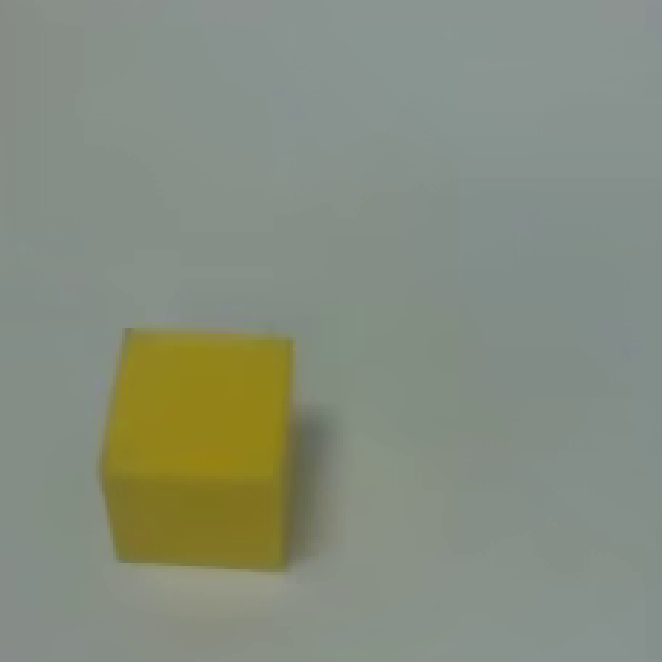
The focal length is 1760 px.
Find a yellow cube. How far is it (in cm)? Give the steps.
Location: (198, 431)
Opposite edges: (191, 563), (202, 331)
Size in the image = √((202 − 191)² + (563 − 331)²) = 232 px
True size ≈ 5.3 cm
Depth = focal length × true size / size in the image = 1760 × 5.3 / 232 = 40.2 cm
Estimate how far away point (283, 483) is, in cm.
38.3
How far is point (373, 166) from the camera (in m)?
0.486
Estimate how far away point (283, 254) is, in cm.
46.7
